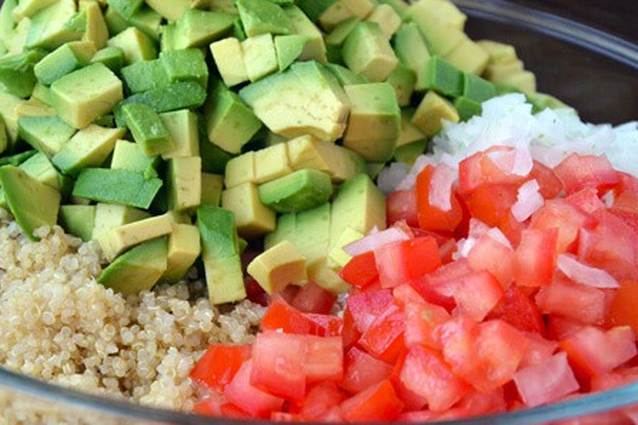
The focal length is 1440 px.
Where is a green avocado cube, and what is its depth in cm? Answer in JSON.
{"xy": [117, 187], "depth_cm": 31.1}
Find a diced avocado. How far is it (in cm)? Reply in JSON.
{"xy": [300, 101], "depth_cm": 31.6}
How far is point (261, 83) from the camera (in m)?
0.32
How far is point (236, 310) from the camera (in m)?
0.31
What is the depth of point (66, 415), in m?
0.25
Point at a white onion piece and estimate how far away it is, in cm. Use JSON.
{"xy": [376, 241], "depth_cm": 30.4}
